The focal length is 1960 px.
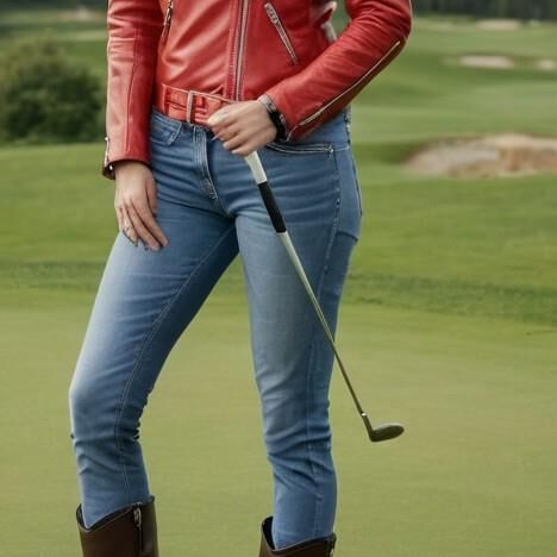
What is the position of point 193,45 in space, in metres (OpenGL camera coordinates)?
(-0.16, 0.45, -3.75)

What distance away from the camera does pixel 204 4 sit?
146 inches

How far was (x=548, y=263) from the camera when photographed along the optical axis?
43.0ft

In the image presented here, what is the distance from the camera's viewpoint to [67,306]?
933 cm

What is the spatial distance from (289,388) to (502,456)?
238 centimetres

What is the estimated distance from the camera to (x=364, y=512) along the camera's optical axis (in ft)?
17.2

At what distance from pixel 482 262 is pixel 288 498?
30.5 ft

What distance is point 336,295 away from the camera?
3865mm

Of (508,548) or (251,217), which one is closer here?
(251,217)

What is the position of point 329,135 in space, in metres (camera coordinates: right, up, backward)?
(0.10, 0.28, -3.76)

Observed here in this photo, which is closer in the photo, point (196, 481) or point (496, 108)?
point (196, 481)

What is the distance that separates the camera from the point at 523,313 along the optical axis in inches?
378

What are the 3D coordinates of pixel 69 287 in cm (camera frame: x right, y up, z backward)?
(-108, -5, -1016)

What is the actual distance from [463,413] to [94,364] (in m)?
3.06

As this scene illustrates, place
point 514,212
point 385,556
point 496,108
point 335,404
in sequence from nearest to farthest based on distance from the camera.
1. point 385,556
2. point 335,404
3. point 514,212
4. point 496,108

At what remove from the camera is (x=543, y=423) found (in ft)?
21.6

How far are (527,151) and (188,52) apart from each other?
64.8ft

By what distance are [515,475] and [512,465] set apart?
0.44 ft

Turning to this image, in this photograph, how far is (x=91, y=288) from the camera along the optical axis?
1020 cm

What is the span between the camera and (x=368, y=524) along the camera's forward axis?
512 cm

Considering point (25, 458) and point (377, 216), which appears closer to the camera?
point (25, 458)

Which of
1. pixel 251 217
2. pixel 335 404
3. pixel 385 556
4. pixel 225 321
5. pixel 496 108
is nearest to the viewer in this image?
pixel 251 217

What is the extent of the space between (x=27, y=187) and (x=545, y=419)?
35.6 feet
